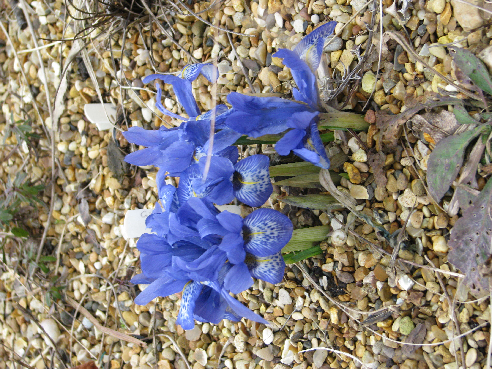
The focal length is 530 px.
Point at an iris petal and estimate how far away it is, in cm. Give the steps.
Pixel: (262, 113)
Edges: (229, 114), (317, 113)
Size in pixels = √((317 - 229)² + (114 - 113)²) = 88 px
Physical size ≈ 5.0 cm
Depth = focal length × physical size / size in pixels = 530 × 5.0 / 88 = 30.1 cm
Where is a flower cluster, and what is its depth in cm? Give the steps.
Pixel: (219, 179)
Edges: (177, 322), (322, 24)
Size in pixels = √((322 - 177)² + (322 - 24)²) = 331 px
Physical size ≈ 19.2 cm
Depth = focal length × physical size / size in pixels = 530 × 19.2 / 331 = 30.7 cm
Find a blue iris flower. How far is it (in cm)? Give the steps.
Pixel: (289, 110)
Edges: (275, 148), (320, 26)
Size in pixels = √((320 - 275)² + (148 - 26)²) = 130 px
Physical size ≈ 7.4 cm
Depth = focal length × physical size / size in pixels = 530 × 7.4 / 130 = 30.2 cm
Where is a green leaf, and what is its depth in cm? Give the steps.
Pixel: (276, 139)
Edges: (232, 143), (334, 136)
Size in pixels = √((334 - 232)² + (143 - 136)²) = 102 px
Physical size ≈ 6.4 cm
Depth = focal length × physical size / size in pixels = 530 × 6.4 / 102 = 33.3 cm
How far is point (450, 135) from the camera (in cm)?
30.5
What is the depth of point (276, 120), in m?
0.305
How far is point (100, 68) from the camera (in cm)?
49.3
